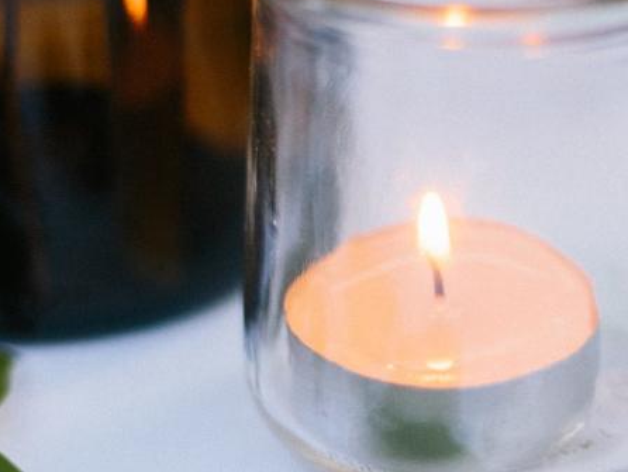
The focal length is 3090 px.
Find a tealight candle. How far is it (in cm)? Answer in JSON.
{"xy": [447, 340], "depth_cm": 39.3}
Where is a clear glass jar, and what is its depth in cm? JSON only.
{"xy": [501, 168], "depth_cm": 39.4}
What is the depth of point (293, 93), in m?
0.383
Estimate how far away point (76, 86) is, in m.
0.412
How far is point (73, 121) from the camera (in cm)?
41.4
